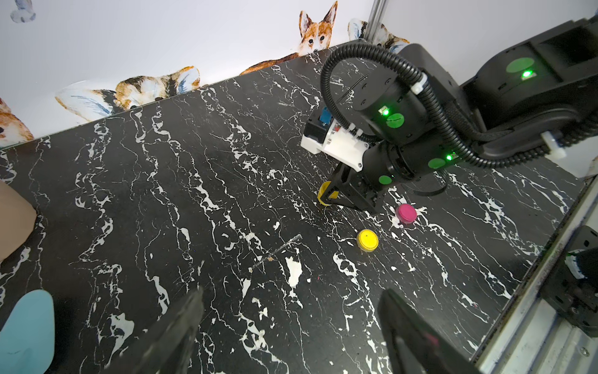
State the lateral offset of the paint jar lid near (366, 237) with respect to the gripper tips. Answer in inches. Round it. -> 5 inches to the right
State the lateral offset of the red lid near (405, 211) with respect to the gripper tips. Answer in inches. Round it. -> 8 inches to the right
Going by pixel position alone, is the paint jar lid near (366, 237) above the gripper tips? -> Yes
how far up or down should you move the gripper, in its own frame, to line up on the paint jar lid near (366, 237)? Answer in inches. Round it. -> 6 inches down
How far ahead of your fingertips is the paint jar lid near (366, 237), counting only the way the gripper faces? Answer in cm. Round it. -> 21 centimeters
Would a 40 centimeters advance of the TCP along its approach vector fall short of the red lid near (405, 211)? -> No
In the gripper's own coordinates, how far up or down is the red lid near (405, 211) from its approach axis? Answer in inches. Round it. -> 5 inches down
